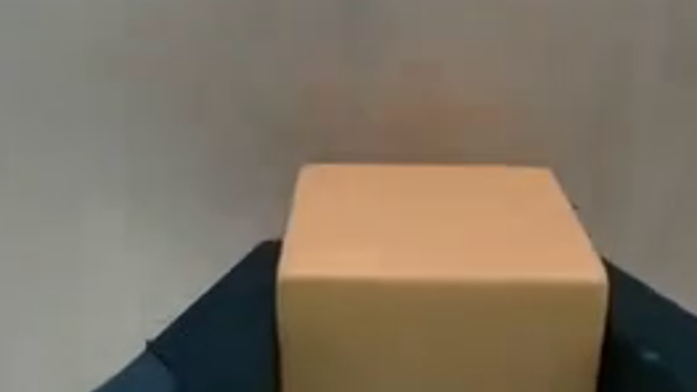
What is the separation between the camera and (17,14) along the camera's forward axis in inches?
4.56

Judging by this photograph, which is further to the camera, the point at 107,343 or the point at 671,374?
the point at 107,343

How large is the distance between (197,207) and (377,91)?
0.103 ft

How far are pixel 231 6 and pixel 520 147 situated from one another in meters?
0.045

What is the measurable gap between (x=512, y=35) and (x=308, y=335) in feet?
0.179

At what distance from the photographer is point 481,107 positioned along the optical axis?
0.120 metres

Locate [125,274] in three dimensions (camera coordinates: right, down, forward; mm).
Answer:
(-33, 12, 129)

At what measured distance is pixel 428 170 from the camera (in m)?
0.110

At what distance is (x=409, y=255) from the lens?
8.7 cm

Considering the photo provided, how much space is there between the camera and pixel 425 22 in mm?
116

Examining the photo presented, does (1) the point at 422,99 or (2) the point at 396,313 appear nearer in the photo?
(2) the point at 396,313

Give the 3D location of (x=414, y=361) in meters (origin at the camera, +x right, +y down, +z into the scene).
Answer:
(0.006, 0.016, 0.085)

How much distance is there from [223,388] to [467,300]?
0.026 metres

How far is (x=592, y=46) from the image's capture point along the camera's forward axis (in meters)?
0.117

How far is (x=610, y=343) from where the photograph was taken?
0.084m

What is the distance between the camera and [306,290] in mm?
84

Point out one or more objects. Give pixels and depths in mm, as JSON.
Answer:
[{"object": "orange block", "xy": [435, 340], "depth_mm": 85}]
